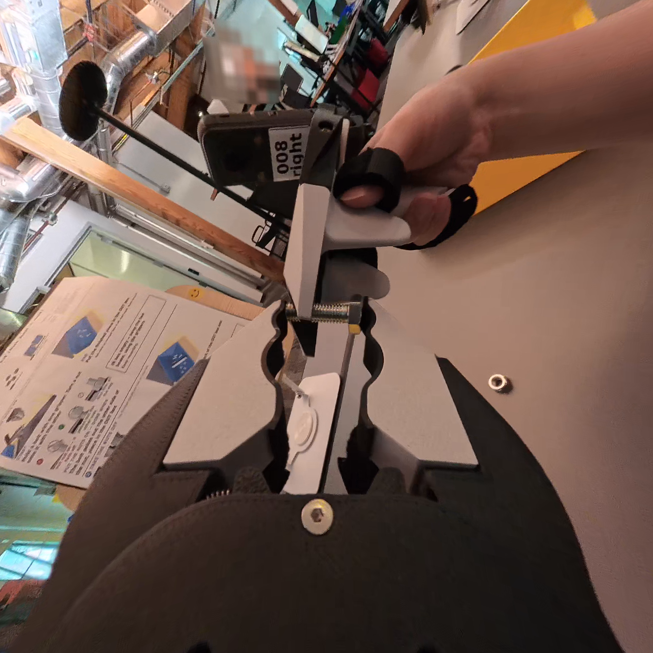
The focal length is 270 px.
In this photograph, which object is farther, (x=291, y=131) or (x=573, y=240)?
(x=573, y=240)

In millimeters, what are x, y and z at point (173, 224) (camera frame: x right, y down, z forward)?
(-1546, -1033, 2777)

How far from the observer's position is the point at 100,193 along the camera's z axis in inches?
137.32

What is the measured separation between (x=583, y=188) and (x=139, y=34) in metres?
5.22

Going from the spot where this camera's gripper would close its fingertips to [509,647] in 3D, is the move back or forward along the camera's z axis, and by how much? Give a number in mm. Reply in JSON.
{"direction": "back", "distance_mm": 116}

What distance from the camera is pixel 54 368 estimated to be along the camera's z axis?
15.50 inches

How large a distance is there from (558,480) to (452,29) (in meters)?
1.27

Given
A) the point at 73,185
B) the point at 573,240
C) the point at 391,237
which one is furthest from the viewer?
the point at 73,185

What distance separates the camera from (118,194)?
253.9cm

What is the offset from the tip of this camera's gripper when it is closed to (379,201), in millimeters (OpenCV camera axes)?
(29, -53, -6)

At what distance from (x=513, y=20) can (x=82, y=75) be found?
2020 mm

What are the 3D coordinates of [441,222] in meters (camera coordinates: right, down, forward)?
(0.073, -0.066, 0.175)

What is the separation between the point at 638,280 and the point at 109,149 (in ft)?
14.70

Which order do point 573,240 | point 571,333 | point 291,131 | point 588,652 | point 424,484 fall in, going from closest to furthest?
point 588,652
point 424,484
point 291,131
point 571,333
point 573,240

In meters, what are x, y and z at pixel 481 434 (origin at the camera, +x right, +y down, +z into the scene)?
(0.039, 0.027, 0.069)

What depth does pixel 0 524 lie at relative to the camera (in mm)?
4246

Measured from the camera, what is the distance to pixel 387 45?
4.56m

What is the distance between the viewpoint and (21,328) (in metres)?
0.46

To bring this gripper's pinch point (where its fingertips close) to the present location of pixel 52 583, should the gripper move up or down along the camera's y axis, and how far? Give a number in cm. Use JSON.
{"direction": "down", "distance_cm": 5.7}

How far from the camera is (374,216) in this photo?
0.14 m

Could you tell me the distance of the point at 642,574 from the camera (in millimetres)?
172

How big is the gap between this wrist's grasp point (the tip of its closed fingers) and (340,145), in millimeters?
92

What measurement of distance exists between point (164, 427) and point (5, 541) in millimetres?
7090

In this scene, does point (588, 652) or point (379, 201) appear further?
point (379, 201)

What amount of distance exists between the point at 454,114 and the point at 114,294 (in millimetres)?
511

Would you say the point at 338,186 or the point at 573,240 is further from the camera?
the point at 573,240

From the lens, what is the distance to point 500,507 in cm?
5.5
